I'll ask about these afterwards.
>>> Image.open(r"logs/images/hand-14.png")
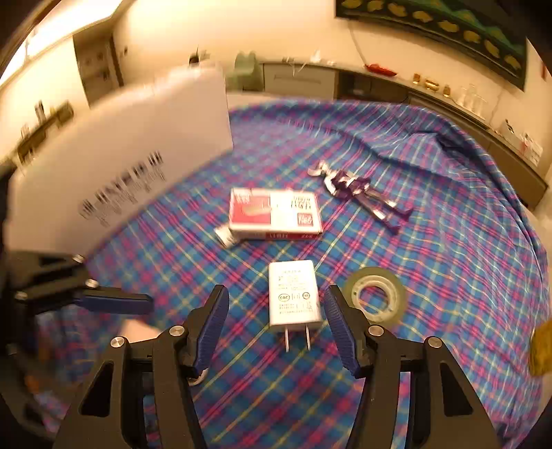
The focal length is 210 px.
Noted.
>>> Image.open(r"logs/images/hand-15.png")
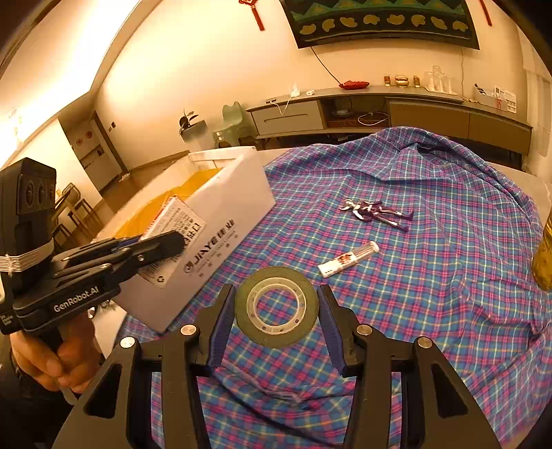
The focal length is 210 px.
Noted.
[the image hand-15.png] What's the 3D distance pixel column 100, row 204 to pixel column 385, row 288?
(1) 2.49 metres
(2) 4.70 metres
(2)
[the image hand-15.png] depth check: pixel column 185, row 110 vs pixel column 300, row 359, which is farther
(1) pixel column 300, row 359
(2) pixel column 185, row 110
(2)
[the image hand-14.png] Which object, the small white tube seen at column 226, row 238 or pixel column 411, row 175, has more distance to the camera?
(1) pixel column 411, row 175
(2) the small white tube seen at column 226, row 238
(1)
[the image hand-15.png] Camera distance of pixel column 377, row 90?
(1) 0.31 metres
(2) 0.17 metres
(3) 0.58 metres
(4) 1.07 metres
(4)
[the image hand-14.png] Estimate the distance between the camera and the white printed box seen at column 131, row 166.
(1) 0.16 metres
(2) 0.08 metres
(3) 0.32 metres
(1)
